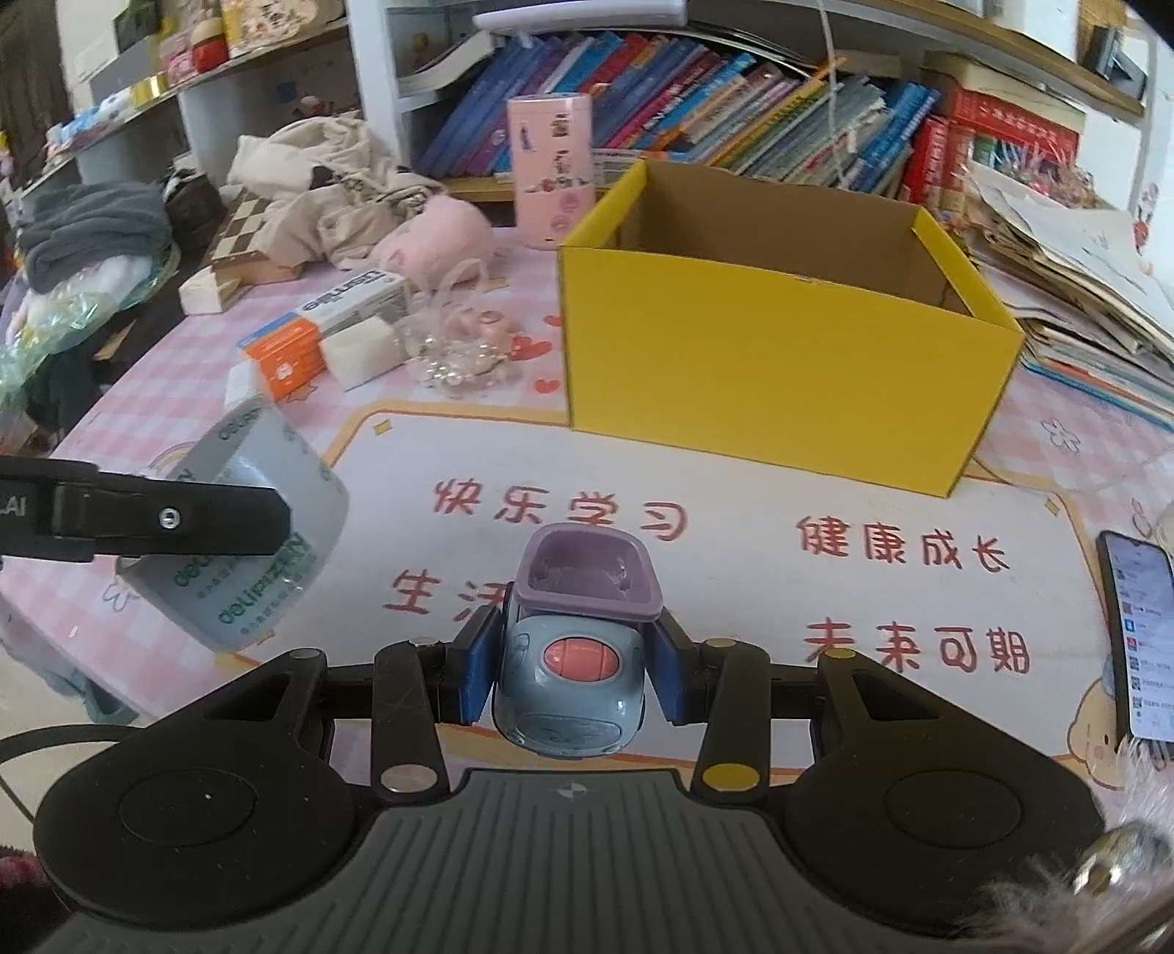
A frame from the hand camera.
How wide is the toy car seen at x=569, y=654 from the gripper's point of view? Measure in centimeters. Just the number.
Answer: 3.1
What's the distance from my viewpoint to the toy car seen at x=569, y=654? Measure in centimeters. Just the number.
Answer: 11.5
